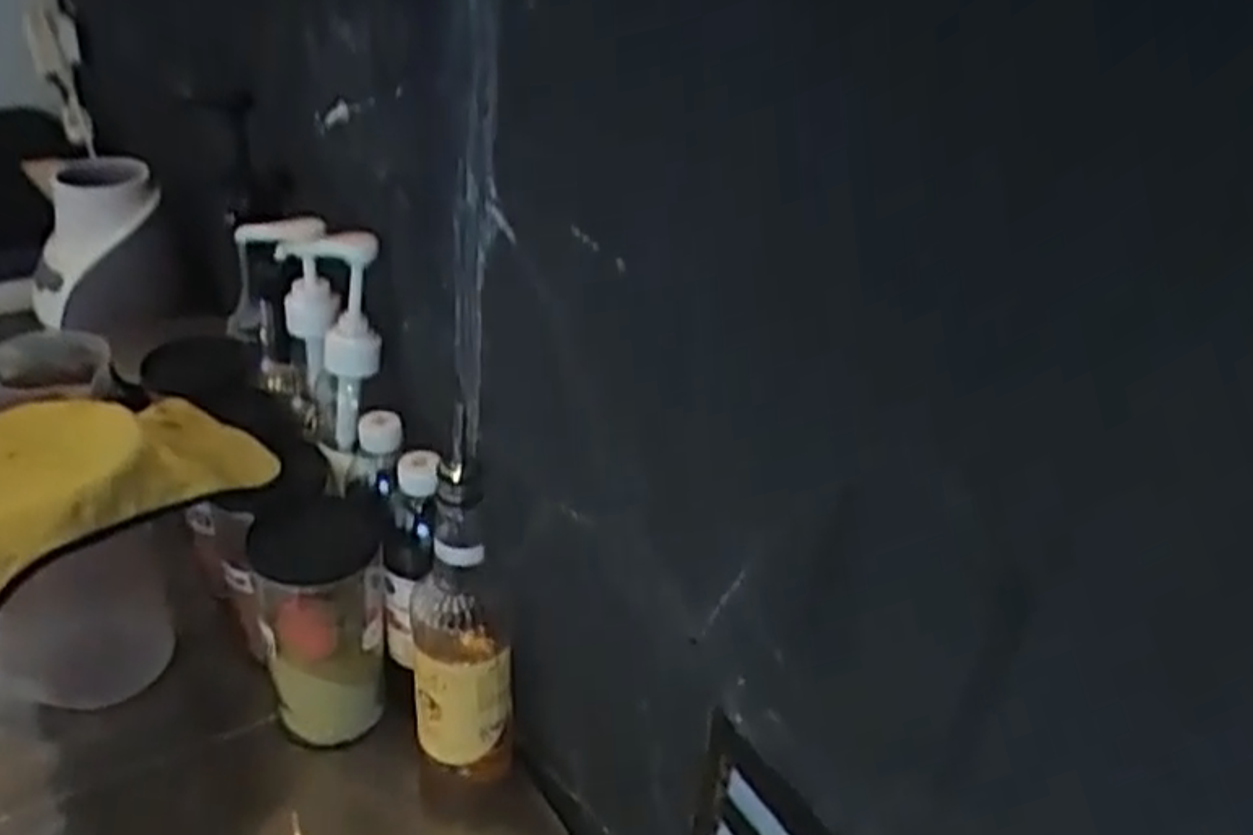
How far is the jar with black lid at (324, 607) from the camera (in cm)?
80.9
